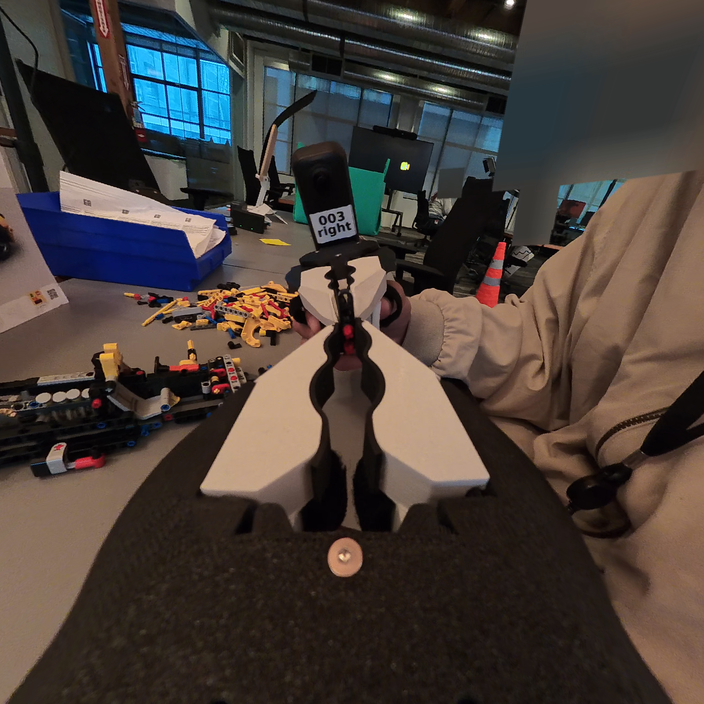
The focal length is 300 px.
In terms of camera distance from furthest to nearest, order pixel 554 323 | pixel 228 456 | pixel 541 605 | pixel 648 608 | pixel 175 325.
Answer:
pixel 175 325
pixel 554 323
pixel 648 608
pixel 228 456
pixel 541 605

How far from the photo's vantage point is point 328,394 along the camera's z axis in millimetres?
107

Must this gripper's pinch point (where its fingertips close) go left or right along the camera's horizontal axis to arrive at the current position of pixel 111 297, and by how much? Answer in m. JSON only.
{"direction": "left", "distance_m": 0.358}

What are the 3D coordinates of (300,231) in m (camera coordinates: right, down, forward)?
(-0.203, -0.469, 1.153)

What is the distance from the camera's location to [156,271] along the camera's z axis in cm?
47.6

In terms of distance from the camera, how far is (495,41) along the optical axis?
3.872 m

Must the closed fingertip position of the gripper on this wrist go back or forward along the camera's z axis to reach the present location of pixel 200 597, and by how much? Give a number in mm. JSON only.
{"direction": "back", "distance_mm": 108}

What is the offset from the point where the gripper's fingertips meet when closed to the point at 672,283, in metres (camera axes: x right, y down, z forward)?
(0.252, -0.039, 0.079)

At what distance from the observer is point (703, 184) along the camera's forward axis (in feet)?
0.762

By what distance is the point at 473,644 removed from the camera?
0.134 feet

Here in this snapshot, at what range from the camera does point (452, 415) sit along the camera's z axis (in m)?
0.083

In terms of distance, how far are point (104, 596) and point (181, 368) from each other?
0.834ft

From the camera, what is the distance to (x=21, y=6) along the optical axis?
334.1cm

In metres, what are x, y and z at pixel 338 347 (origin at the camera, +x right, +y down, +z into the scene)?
(-0.006, -0.002, 0.131)

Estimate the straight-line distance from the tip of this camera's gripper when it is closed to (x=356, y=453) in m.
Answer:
0.152

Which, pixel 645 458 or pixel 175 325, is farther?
pixel 175 325

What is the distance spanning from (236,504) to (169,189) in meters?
5.600

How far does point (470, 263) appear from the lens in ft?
11.933

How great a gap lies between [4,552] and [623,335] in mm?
472

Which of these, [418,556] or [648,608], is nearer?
[418,556]

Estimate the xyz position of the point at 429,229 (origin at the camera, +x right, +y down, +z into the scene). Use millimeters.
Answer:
(1187, -1880, 4542)

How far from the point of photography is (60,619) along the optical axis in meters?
0.145

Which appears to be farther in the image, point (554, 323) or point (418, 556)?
point (554, 323)

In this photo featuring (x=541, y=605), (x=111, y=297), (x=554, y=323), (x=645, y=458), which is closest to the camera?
(x=541, y=605)

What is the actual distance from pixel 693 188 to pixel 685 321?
0.382ft

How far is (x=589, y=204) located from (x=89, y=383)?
6799mm

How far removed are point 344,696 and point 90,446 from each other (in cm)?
26.1
